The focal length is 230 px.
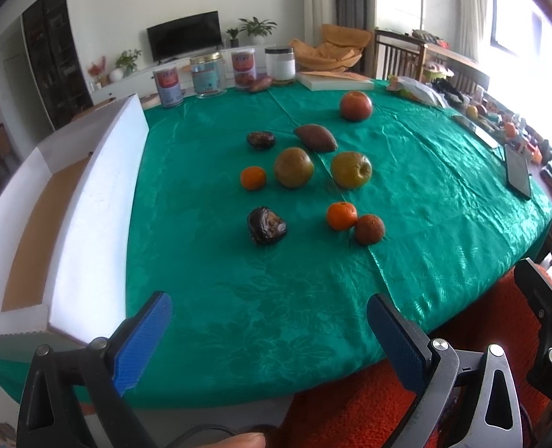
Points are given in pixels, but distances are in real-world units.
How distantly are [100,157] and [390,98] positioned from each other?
2.266 feet

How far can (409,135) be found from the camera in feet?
1.299

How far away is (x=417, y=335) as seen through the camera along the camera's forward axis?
2.85 inches

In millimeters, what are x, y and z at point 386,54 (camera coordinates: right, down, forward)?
(1141, -1720, 1724)

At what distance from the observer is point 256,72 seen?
0.547 meters

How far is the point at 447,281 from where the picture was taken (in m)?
0.197

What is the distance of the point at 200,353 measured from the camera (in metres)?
0.168

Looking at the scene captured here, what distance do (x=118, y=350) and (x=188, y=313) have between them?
141 mm

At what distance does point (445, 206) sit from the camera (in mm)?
268

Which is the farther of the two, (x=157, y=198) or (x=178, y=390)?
(x=157, y=198)

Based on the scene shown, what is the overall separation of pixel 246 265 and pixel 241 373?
103 mm

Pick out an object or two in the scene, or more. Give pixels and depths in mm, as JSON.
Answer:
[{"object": "reddish round fruit", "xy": [369, 229], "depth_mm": 218}, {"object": "brown sweet potato", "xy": [315, 138], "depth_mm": 326}, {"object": "red apple", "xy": [356, 105], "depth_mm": 393}, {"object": "green tablecloth", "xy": [203, 188], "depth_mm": 302}, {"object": "white cardboard box", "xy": [93, 218], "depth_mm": 171}, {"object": "book", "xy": [336, 81], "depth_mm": 551}]

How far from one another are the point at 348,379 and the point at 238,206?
23.6 centimetres

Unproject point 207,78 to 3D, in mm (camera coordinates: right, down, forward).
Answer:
(-177, -388, 516)

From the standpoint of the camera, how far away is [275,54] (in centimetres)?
52.5

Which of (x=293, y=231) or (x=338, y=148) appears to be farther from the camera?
(x=338, y=148)

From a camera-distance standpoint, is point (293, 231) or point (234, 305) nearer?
point (234, 305)

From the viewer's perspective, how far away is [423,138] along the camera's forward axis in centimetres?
39.0
